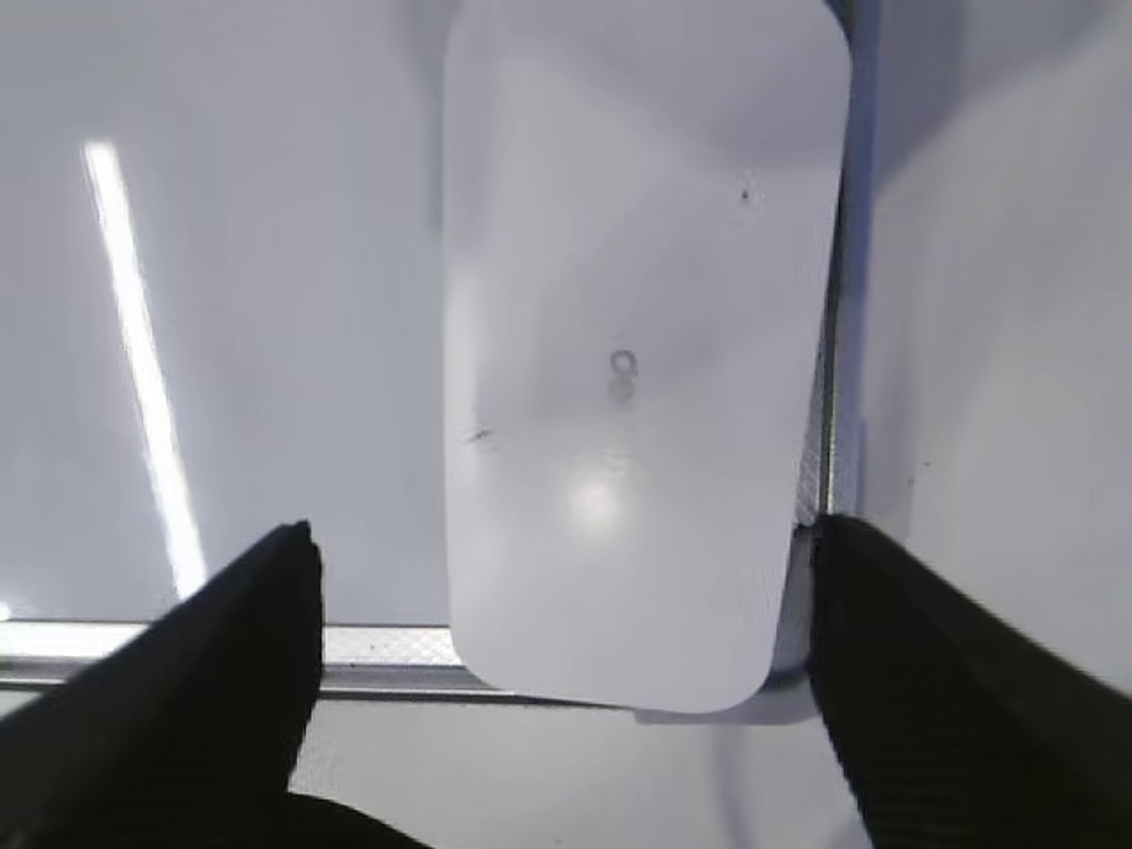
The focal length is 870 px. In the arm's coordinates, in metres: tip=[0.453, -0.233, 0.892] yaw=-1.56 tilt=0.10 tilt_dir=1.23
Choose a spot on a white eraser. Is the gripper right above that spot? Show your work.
White eraser: pixel (637, 336)
Going straight down, the gripper lands at: (574, 474)
Gap right in the image ≈ 0.009 m
Gap up in the image ≈ 0.025 m
Image right, in the arm's axes = (cos(yaw), sin(yaw)) = (cos(-1.56), sin(-1.56)) = (0.011, -1.000)
Image up, in the arm's axes = (-sin(yaw), cos(yaw)) = (1.000, 0.011)
Move = gap right × image right + gap up × image up = 0.009 × (0.011, -1.000) + 0.025 × (1.000, 0.011) = (0.025, -0.009) m
New position = tip + move = (0.453, -0.233) + (0.025, -0.009) = (0.478, -0.242) m
Length of the move = √(0.025² + (-0.009)²) = 0.027 m
Lined up (within 0.02 m)? 0.027 ≥ 0.02, so no
